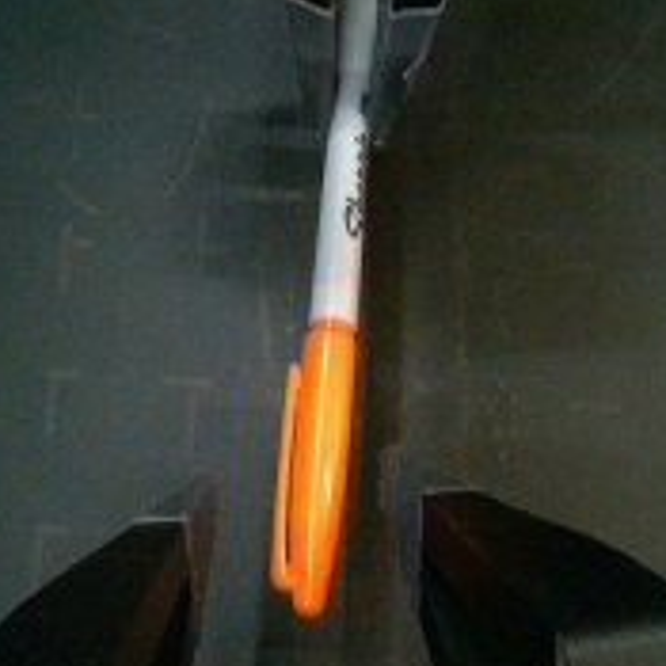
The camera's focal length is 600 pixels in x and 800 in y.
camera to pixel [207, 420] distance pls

Around 7.9 in.

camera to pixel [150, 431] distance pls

Around 7.9 in.

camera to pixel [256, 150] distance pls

Around 8.9 in.

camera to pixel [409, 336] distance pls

Around 8.3 in.

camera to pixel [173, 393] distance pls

Around 8.0 in.

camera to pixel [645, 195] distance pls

Around 8.8 in.

